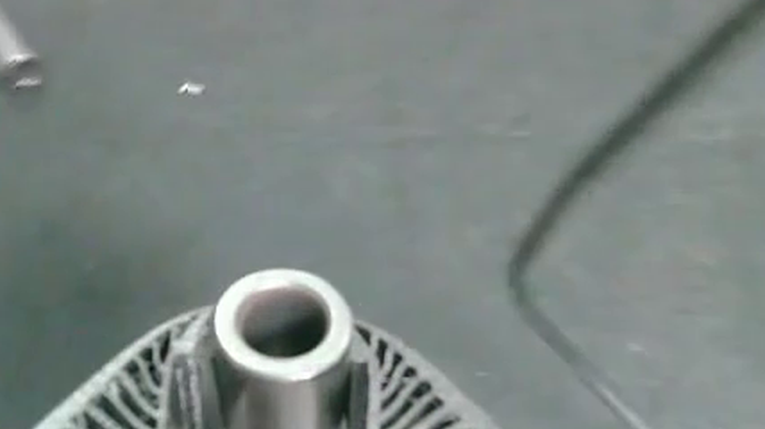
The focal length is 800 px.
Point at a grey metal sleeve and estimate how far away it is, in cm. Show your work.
Pixel: (279, 322)
Edge pixels: (218, 386), (347, 386)
Span in the image = 347 - 218 = 129 px
Actual span ~ 1.8 cm
Depth = focal length * actual span / span in the image = 800 * 1.8 / 129 = 11.2 cm
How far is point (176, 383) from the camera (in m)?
0.113
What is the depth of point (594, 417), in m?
0.244
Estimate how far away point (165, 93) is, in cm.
31.1
